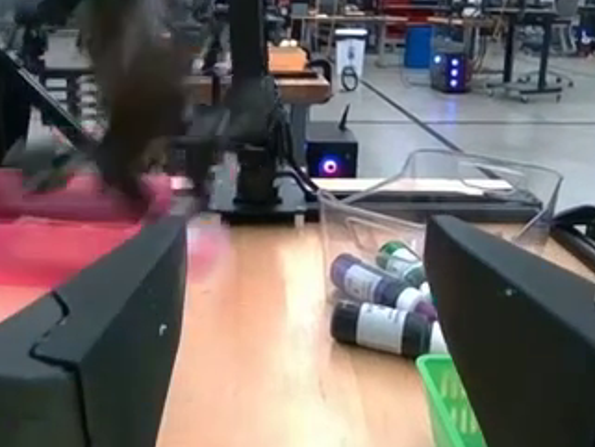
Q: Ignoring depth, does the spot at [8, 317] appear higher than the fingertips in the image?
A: no
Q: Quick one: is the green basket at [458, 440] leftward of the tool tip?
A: no
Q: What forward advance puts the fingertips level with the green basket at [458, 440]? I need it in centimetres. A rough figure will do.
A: 16 centimetres
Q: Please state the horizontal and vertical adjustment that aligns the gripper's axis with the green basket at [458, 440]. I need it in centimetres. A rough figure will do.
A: 10 centimetres to the right / 23 centimetres down
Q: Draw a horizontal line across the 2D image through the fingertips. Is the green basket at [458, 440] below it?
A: yes
